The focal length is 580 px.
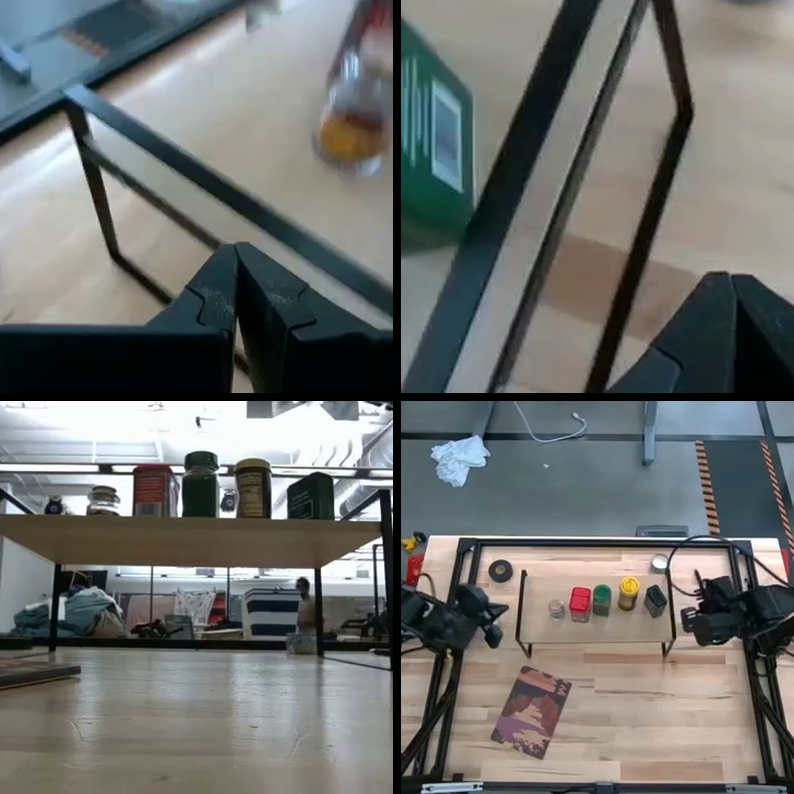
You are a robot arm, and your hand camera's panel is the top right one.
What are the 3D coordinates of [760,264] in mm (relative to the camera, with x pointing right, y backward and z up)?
(92, -316, -38)

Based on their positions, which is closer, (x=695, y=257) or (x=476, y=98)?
(x=695, y=257)

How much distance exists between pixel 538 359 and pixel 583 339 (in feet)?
0.088

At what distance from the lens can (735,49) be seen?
0.357m

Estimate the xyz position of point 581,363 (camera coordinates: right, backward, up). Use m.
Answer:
(-0.007, -0.322, -0.091)

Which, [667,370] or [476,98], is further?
[476,98]

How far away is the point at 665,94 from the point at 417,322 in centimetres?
19.7

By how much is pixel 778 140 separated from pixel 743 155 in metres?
0.023

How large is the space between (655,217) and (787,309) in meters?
0.253

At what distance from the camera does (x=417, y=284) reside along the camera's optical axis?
35.5cm

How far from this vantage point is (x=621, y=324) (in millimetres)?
324

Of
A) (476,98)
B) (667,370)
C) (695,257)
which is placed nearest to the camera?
(667,370)

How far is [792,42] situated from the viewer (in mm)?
351

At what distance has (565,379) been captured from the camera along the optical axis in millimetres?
322

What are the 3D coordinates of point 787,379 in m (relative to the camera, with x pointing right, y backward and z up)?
(0.022, -0.065, -0.021)

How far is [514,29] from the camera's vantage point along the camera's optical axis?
0.394 meters

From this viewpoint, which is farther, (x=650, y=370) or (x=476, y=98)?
(x=476, y=98)

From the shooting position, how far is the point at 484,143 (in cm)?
37.5

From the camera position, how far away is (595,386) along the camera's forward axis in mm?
317

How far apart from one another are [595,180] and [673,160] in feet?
0.156

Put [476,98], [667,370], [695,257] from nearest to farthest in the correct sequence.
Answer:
1. [667,370]
2. [695,257]
3. [476,98]

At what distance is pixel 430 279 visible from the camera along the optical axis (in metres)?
0.355
